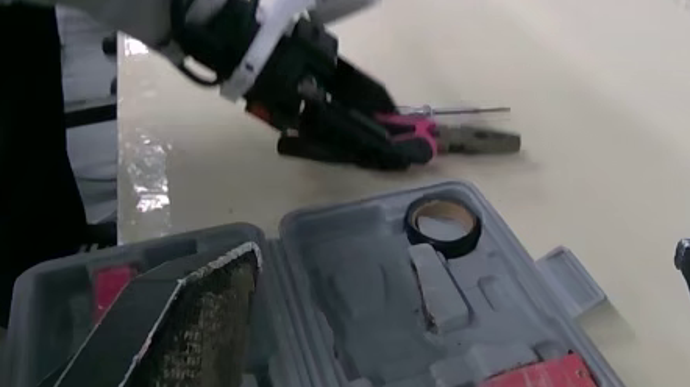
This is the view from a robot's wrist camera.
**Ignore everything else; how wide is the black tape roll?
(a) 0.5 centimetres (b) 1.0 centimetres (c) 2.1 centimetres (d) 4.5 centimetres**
d

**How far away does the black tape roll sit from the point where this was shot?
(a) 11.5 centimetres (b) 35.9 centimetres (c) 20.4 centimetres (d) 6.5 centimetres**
b

